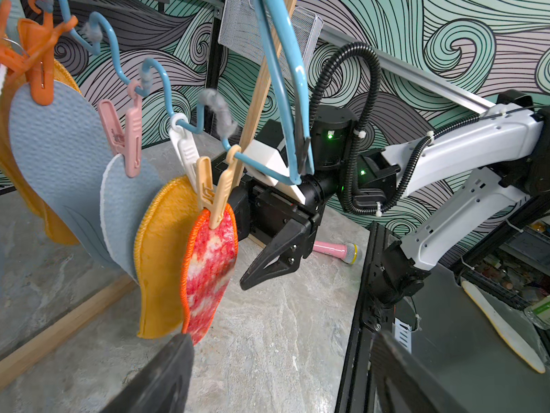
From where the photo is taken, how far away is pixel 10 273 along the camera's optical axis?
14.53 inches

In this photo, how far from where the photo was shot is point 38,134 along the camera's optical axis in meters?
0.208

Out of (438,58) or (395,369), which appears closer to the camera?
(395,369)

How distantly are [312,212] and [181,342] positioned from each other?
0.665 feet

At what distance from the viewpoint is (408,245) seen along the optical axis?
0.456 meters

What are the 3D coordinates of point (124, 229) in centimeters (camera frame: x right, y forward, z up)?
(-14.0, 21.9, -2.0)

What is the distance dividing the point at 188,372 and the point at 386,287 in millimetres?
529

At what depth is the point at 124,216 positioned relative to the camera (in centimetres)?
21.8

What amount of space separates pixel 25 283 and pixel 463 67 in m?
0.975

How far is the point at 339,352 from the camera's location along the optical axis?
1.431ft

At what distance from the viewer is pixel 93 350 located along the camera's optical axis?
12.96 inches

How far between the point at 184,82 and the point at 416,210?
863mm

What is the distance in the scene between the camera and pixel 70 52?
491mm

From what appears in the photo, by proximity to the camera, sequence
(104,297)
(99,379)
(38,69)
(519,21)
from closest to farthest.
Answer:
1. (38,69)
2. (99,379)
3. (104,297)
4. (519,21)

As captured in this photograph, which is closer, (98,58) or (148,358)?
(148,358)

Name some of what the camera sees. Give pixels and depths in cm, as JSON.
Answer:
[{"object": "orange insole", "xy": [162, 250], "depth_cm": 22.7}]

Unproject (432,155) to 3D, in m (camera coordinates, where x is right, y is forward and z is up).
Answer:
(0.213, 0.307, 0.064)

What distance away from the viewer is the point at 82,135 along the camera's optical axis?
0.229 metres
